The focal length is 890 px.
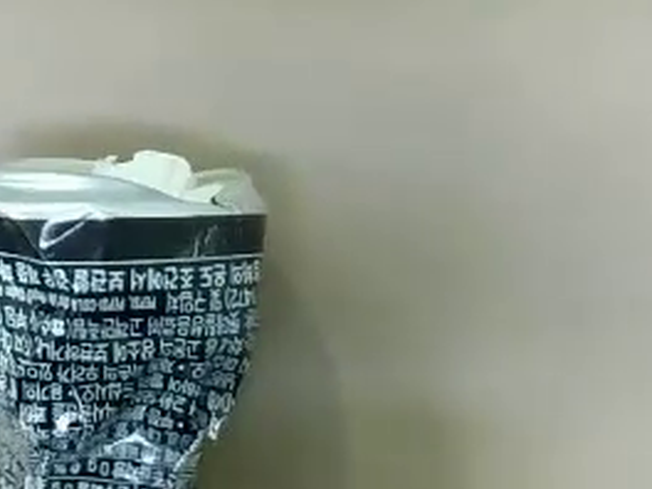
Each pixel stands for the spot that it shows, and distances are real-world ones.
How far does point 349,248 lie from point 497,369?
0.138 ft

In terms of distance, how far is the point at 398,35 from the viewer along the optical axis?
0.585 ft

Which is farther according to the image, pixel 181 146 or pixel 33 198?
pixel 181 146

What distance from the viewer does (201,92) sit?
0.574 ft

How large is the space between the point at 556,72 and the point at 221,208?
8.5 cm

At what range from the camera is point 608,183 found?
187 millimetres

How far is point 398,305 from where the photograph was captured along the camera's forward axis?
18.5 cm

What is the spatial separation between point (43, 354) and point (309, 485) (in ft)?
0.25

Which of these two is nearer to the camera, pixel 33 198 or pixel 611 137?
pixel 33 198

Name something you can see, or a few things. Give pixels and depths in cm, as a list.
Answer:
- black can [95,445]: 13.8 cm

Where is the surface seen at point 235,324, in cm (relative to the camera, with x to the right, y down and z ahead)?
(-1.4, 1.3, 14.3)

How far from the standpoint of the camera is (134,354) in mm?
135

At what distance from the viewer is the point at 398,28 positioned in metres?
0.18

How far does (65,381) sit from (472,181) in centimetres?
9.3

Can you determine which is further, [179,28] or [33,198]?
[179,28]

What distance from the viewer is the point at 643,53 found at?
18.5 centimetres

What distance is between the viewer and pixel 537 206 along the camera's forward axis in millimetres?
186

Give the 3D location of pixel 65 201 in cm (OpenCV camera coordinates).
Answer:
(-3.9, -0.7, 12.9)
